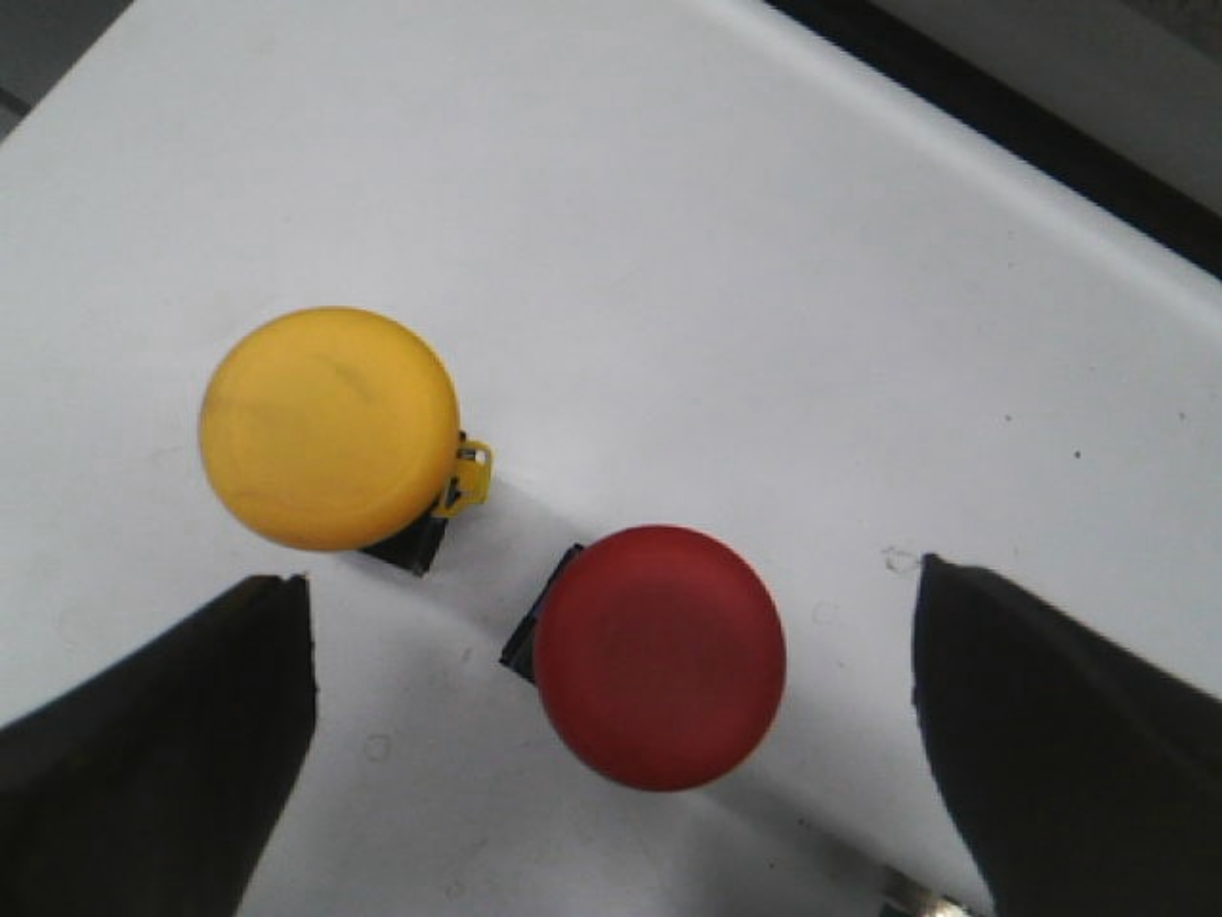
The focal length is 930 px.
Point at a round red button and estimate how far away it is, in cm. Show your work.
Location: (659, 640)
Edge pixels: (659, 526), (659, 789)
Apparent size = 789 − 526 = 263 px
Real size ≈ 3.8 cm
Depth = focal length × real size ÷ apparent size = 930 × 3.8 ÷ 263 = 13.4 cm
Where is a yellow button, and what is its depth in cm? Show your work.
Location: (329, 419)
Edge pixels: (199, 428), (459, 428)
Apparent size = 459 − 199 = 260 px
Real size ≈ 3.8 cm
Depth = focal length × real size ÷ apparent size = 930 × 3.8 ÷ 260 = 13.6 cm
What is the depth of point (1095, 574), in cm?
23.3
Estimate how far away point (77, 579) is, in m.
0.199
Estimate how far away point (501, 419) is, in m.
0.221
